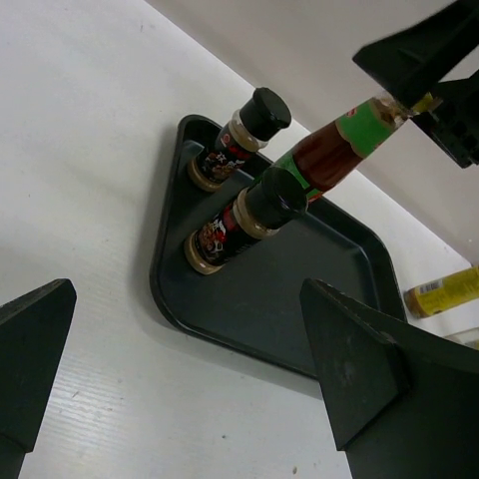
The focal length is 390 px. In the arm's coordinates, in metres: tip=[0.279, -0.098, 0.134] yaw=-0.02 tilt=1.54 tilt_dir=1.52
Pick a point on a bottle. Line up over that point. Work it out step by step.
Bottle: at (263, 115)
Going straight down, the gripper lands at: (64, 373)
Gap right in the image ≈ 0.083 m
Gap up in the image ≈ 0.197 m
Image right, in the arm's axes = (cos(yaw), sin(yaw)) = (cos(-0.02), sin(-0.02)) = (1.000, -0.020)
Image up, in the arm's axes = (-sin(yaw), cos(yaw)) = (0.020, 1.000)
Move = gap right * image right + gap up * image up = 0.083 * (1.000, -0.020) + 0.197 * (0.020, 1.000) = (0.087, 0.195) m
New position = tip + move = (0.279, -0.098) + (0.087, 0.195) = (0.366, 0.097) m
Distance to move = sqrt(0.087^2 + 0.195^2) = 0.214 m
Already lined up (within 0.02 m)? 0.214 >= 0.02, so no
